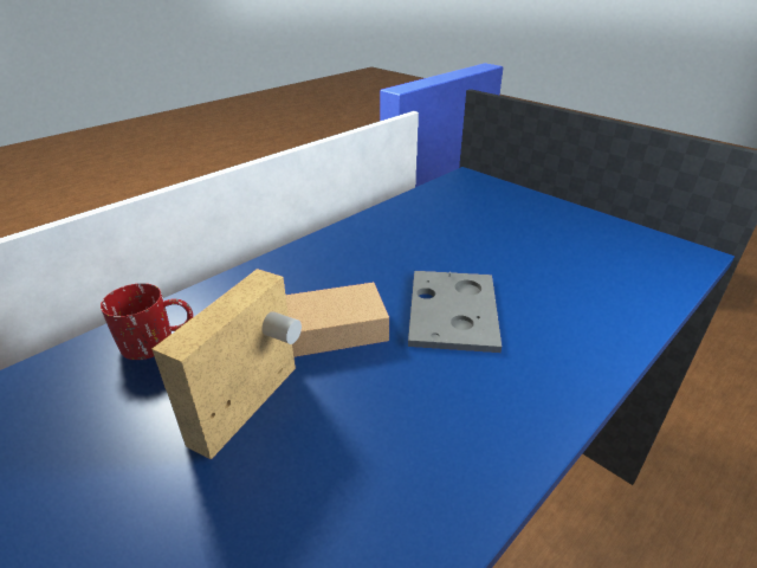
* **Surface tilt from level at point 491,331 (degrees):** 0
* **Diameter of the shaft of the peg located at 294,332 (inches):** 1.4
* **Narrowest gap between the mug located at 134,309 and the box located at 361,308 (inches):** 5.4
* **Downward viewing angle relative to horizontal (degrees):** 35
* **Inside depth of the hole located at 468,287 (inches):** 0.4
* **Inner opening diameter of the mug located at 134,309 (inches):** 3.6
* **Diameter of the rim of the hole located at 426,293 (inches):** 1.4
